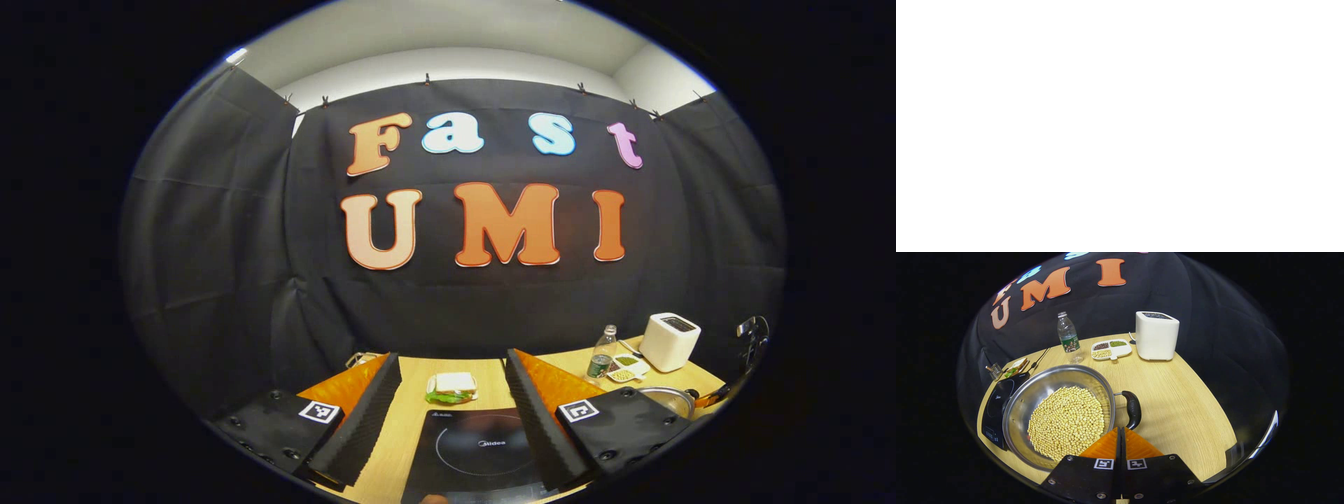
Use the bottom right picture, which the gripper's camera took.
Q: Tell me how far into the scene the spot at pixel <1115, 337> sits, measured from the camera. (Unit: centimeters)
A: I'd say 55.8 centimeters.
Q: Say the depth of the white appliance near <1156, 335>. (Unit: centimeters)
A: The white appliance near <1156, 335> sits about 28.9 centimeters away.
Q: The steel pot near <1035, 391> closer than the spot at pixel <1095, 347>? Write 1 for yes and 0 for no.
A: 1
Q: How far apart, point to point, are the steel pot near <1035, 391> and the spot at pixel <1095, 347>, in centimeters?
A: Just about 32.1 centimeters.
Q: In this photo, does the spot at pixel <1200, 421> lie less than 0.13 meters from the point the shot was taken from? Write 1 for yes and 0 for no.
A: 0
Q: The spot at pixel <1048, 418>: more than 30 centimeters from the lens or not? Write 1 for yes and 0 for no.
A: 0
